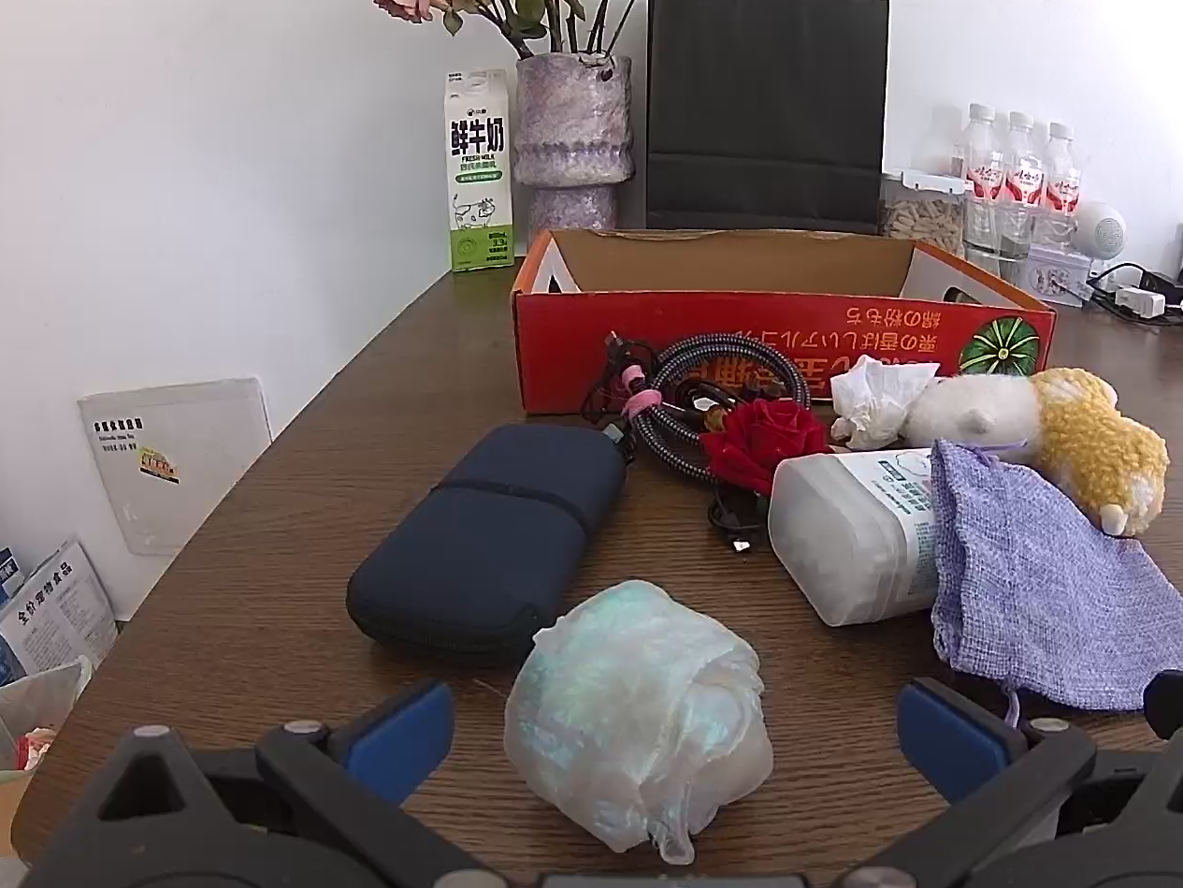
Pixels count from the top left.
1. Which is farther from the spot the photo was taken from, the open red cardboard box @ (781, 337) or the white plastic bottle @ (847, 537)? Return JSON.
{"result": "open red cardboard box"}
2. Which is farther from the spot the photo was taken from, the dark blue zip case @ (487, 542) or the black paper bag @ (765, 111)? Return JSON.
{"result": "black paper bag"}
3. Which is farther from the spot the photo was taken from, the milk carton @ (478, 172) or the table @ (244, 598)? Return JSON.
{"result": "milk carton"}
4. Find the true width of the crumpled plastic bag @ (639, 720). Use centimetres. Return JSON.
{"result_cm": 6.1}
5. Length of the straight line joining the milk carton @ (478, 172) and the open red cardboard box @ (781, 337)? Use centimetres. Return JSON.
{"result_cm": 49.0}
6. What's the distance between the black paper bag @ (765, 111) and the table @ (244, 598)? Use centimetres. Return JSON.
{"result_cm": 66.1}
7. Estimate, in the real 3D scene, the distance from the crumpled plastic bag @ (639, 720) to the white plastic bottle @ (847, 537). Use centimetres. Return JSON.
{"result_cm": 11.0}
